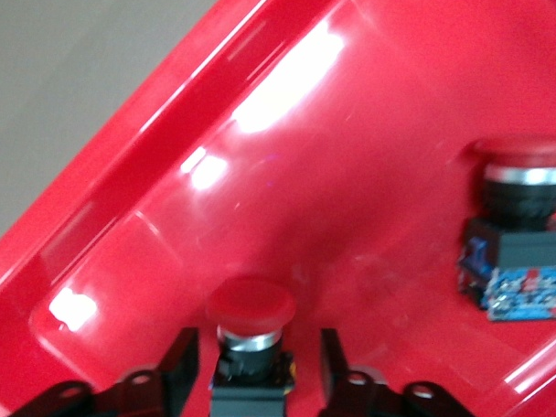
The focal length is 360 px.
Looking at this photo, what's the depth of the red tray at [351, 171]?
around 16.2 centimeters
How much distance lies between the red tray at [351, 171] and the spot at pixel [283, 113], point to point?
around 4.0 centimeters
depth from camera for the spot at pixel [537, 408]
around 17.8 centimeters
